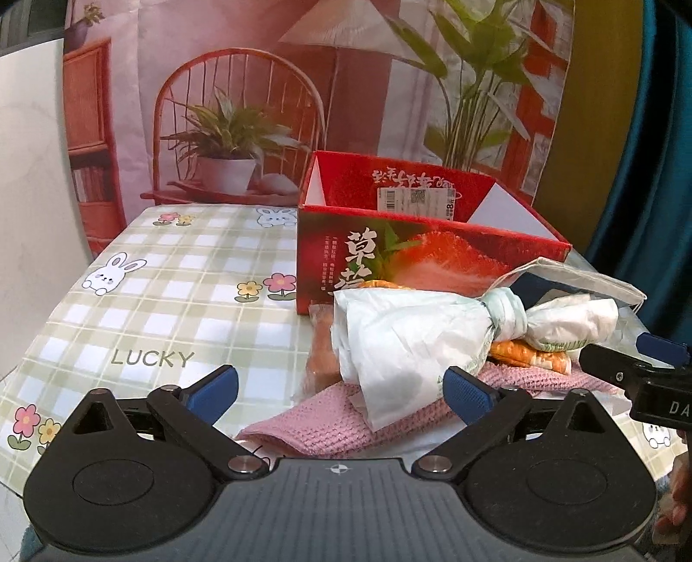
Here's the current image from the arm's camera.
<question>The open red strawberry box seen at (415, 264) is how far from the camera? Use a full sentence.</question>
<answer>The open red strawberry box seen at (415, 264) sits 0.312 m from the camera.</answer>
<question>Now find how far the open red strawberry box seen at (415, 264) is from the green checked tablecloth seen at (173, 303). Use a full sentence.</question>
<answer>The estimated distance from the open red strawberry box seen at (415, 264) to the green checked tablecloth seen at (173, 303) is 0.267 m.</answer>
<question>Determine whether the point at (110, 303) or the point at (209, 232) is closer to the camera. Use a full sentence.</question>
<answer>Between the point at (110, 303) and the point at (209, 232), the one closer to the camera is the point at (110, 303).</answer>
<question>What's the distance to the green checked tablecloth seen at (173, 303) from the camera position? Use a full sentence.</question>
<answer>In camera coordinates, the green checked tablecloth seen at (173, 303) has a depth of 0.335 m.</answer>
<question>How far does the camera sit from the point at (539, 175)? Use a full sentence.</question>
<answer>Measured from the camera, the point at (539, 175) is 0.613 m away.</answer>
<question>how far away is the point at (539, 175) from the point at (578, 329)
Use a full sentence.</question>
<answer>As the crow flies, the point at (578, 329) to the point at (539, 175) is 0.575 m.</answer>
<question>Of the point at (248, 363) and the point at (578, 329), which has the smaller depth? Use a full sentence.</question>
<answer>Comparing the point at (248, 363) with the point at (578, 329), the nearer to the camera is the point at (578, 329).</answer>
